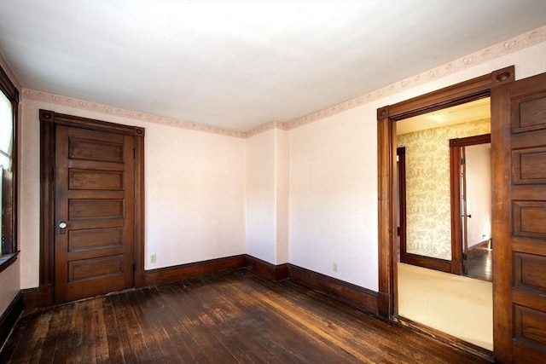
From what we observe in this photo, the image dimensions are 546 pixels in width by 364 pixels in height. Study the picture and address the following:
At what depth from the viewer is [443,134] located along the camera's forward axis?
4422mm

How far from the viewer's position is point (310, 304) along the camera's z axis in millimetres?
3021

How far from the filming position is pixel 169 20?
1.67 metres

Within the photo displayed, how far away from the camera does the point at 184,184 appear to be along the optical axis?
4.01m

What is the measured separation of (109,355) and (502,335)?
321cm

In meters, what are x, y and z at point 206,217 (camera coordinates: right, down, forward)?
(-1.16, 0.62, 4.21)

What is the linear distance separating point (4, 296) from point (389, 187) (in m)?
4.02

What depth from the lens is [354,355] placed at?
2053 mm

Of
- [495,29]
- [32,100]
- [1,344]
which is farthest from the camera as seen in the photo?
[32,100]

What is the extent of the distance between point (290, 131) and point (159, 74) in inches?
86.3

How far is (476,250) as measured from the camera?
518 centimetres

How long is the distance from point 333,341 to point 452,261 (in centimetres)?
314

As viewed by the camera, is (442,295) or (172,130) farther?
(172,130)

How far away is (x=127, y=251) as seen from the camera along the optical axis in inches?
137

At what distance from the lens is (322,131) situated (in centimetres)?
351

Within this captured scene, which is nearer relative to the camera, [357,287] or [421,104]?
[421,104]

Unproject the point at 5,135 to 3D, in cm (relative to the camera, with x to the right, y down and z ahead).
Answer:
(-271, -48, 247)

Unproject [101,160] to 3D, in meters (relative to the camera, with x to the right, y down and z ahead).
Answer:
(-2.35, -0.29, 3.33)

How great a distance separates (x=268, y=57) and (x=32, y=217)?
10.7ft

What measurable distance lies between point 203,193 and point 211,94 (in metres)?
1.84

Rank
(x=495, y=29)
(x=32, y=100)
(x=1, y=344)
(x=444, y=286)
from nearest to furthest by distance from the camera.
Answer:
(x=495, y=29) → (x=1, y=344) → (x=32, y=100) → (x=444, y=286)

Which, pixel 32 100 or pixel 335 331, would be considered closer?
pixel 335 331

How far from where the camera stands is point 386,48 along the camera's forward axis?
2.01m
